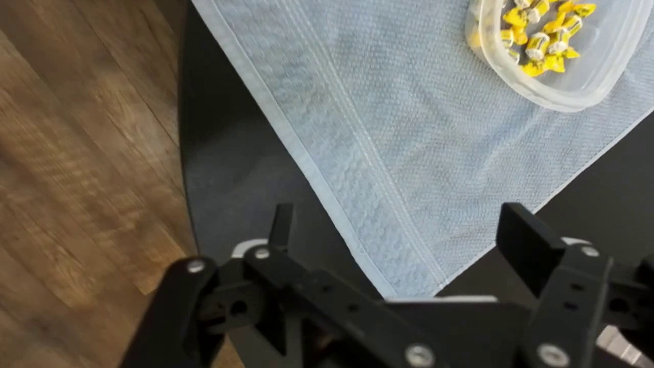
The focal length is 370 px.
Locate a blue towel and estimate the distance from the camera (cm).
[435, 122], 34.2 centimetres
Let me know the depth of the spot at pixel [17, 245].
The spot at pixel [17, 245] appears at a camera distance of 86.5 centimetres.
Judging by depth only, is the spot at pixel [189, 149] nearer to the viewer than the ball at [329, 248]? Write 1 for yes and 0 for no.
I'd need a view that shows the ball, and this one doesn't.
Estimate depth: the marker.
I can't spot any marker.
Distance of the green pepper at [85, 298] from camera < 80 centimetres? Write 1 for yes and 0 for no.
I'd need a view that shows the green pepper, and this one doesn't.
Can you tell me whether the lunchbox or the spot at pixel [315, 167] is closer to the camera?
Between the lunchbox and the spot at pixel [315, 167], the one closer to the camera is the spot at pixel [315, 167].
